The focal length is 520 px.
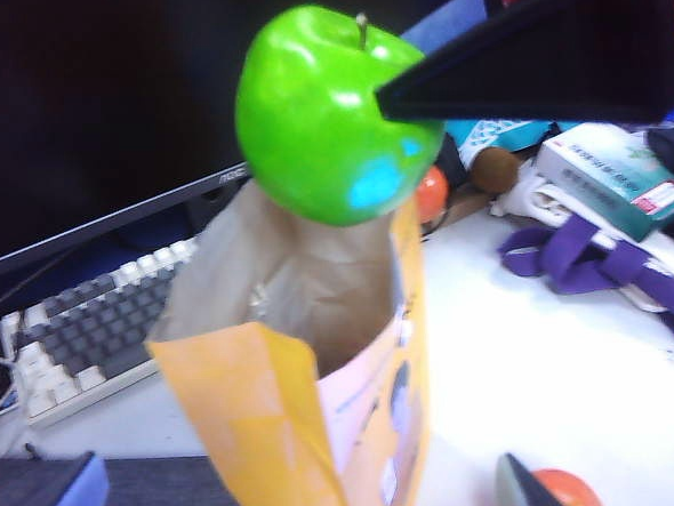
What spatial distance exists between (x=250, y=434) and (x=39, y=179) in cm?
28.0

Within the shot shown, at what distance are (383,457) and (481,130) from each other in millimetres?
526

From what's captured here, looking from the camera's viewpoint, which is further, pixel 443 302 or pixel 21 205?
pixel 443 302

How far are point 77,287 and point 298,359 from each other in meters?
0.47

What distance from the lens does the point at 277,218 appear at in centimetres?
32.4

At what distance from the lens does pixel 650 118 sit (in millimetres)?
150

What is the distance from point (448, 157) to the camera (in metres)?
0.66

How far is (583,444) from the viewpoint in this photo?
0.45 meters

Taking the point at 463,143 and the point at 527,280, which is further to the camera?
the point at 463,143

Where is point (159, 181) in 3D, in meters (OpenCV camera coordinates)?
(-0.157, -0.064, 0.464)

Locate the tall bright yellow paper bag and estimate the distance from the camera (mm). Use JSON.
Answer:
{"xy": [281, 434], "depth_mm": 255}

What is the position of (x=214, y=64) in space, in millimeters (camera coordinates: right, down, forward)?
(-101, -155, 431)

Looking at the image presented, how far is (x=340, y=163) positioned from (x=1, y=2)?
292 mm

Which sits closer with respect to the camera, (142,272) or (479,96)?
(479,96)

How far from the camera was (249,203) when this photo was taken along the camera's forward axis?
0.990 ft

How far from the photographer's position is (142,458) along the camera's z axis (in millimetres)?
464

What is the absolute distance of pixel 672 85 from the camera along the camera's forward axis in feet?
0.46

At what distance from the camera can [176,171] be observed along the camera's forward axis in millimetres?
467

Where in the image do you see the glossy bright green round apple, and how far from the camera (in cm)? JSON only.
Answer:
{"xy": [327, 114], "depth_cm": 17.2}
